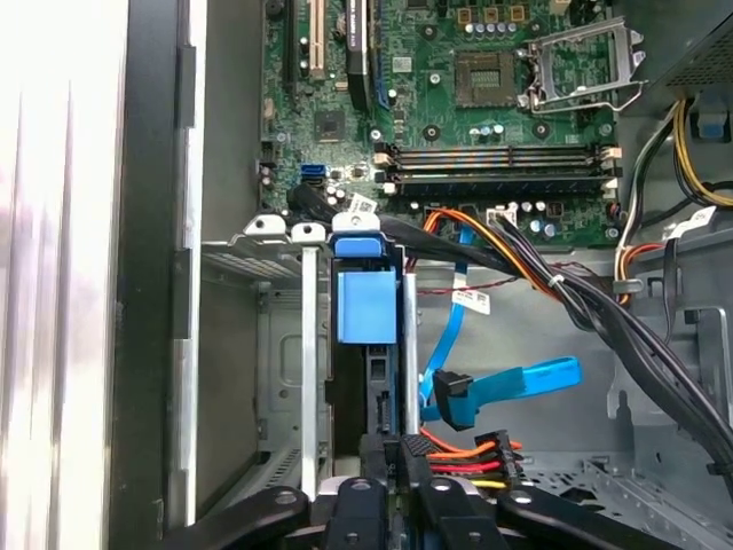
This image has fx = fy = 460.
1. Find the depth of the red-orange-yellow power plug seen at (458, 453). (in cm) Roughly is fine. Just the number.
17
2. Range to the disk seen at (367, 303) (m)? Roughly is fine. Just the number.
0.17
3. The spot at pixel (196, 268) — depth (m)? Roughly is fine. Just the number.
0.16
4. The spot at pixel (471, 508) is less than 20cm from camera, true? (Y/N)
Y
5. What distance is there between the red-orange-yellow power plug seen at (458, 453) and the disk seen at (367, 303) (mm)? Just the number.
67
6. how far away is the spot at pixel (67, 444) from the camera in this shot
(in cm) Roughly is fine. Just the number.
33
